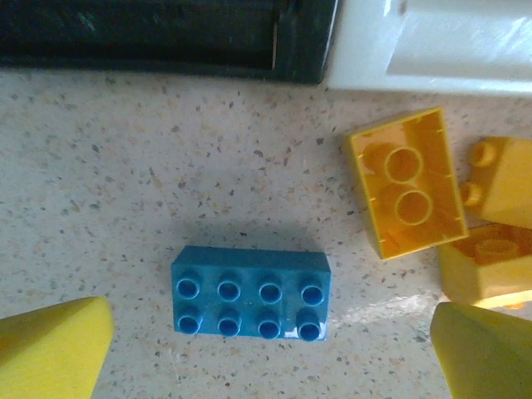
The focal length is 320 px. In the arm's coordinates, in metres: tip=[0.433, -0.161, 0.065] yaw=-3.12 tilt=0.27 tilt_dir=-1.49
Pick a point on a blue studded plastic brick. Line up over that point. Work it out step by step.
Blue studded plastic brick: at (229, 293)
Spot straight below the gripper: (272, 269)
Error right in the picture ≈ -0.017 m
Error up in the picture ≈ -0.010 m
Picture right, in the arm's axes = (cos(yaw), sin(yaw)) = (cos(-3.12), sin(-3.12)) = (-1.000, -0.022)
Picture up, in the arm's axes = (-sin(yaw), cos(yaw)) = (0.022, -1.000)
Move = error right * picture right + error up * picture up = -0.017 * (-1.000, -0.022) + (-0.010) * (0.022, -1.000) = (0.017, 0.010) m
Goal = tip + move = (0.433, -0.161) + (0.017, 0.010) = (0.450, -0.151) m
Length of the move = sqrt(0.017^2 + 0.010^2) = 0.01972 m
Lined up to begin with (within 0.02 m)? 0.01972 < 0.02, so yes
